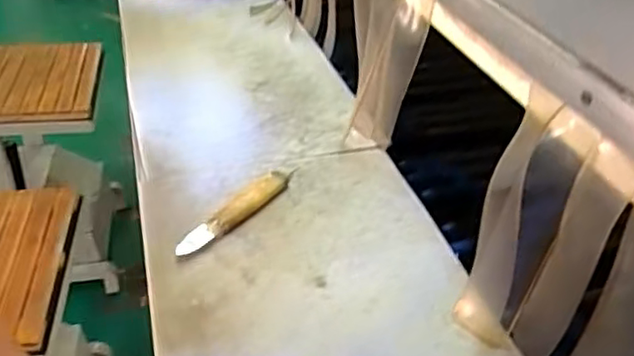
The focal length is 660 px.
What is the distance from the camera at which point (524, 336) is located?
599 mm

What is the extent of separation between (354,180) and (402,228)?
9.9 cm

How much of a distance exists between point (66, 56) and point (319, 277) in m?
1.187

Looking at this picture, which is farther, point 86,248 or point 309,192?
point 86,248

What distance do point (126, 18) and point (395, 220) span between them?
28.18 inches

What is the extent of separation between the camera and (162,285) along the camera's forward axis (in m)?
0.614

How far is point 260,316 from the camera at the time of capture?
59.0 centimetres

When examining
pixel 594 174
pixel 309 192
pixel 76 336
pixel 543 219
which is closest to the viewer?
pixel 594 174

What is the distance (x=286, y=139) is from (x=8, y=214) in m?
0.567

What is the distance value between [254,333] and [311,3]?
2.337 feet

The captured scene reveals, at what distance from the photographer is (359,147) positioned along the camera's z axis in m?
0.830

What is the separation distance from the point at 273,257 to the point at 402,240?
0.134 m

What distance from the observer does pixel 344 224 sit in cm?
69.0

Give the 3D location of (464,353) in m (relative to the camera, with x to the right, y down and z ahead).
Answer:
(0.125, 0.149, 0.557)

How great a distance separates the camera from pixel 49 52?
161.4 cm

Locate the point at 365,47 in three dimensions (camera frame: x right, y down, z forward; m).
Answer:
(0.063, -0.169, 0.856)

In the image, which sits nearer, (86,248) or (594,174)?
(594,174)

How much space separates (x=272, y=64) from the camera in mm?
1033

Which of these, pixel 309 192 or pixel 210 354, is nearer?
pixel 210 354

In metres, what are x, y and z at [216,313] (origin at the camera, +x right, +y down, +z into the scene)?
(-0.090, 0.121, 0.589)

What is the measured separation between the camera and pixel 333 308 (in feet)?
1.969

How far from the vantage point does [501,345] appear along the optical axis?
0.563 meters

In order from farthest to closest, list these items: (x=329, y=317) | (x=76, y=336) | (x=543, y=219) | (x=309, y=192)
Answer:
1. (x=76, y=336)
2. (x=309, y=192)
3. (x=329, y=317)
4. (x=543, y=219)
